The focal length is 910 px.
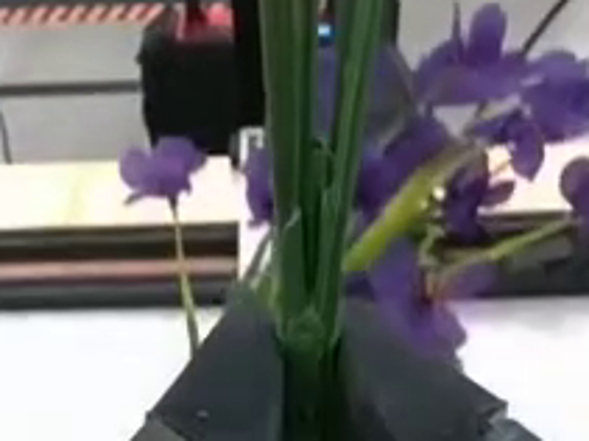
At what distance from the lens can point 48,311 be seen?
24.71 inches

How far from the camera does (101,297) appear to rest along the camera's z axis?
627mm

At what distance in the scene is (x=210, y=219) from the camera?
68.5 centimetres

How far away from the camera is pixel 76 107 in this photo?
99.17 inches

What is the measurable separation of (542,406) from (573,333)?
6.8 centimetres

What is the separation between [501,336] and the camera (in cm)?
60.7

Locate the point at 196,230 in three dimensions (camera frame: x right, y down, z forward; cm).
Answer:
(-7.4, 0.7, 67.2)

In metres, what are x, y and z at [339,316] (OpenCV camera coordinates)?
(0.005, 0.010, 0.099)

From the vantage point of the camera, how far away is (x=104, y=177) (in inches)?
29.36

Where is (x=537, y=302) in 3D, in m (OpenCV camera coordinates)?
(0.162, 0.055, 0.629)

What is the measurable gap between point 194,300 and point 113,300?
62mm

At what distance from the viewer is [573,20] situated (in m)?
2.876

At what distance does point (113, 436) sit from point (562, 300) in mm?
313

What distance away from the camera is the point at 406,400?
79 millimetres

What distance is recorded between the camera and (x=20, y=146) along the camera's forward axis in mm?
2370
